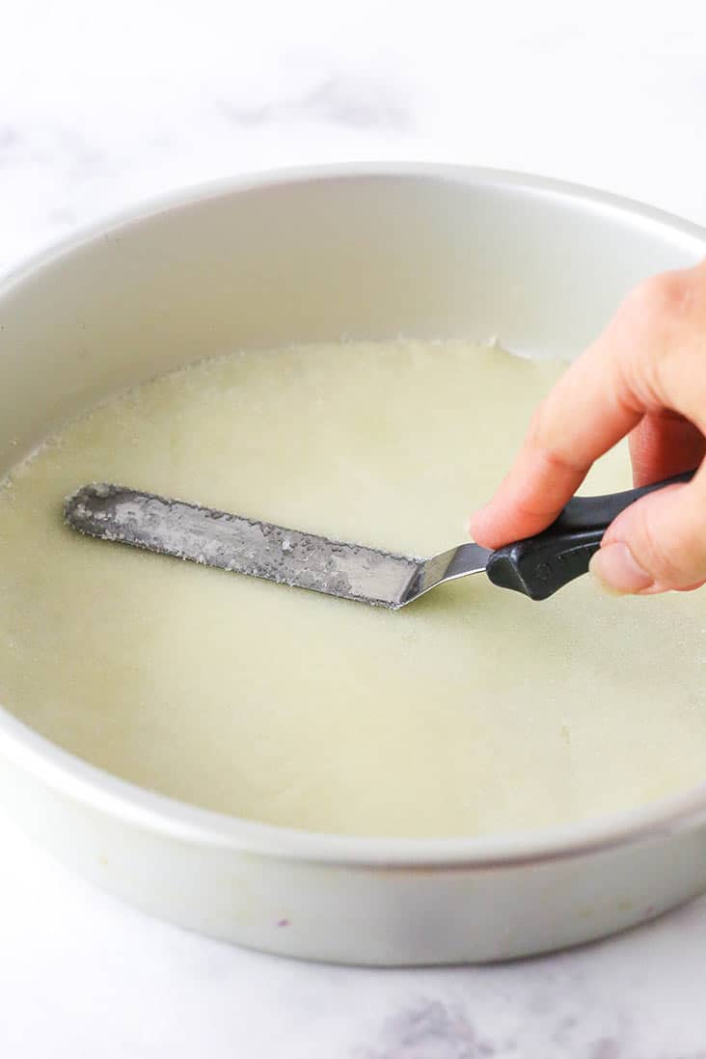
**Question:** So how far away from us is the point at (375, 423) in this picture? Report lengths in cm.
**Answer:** 71.1

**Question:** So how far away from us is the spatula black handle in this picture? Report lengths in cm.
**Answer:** 58.0

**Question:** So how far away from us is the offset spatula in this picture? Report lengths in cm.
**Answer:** 64.7

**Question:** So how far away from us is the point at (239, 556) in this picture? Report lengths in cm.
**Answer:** 64.9

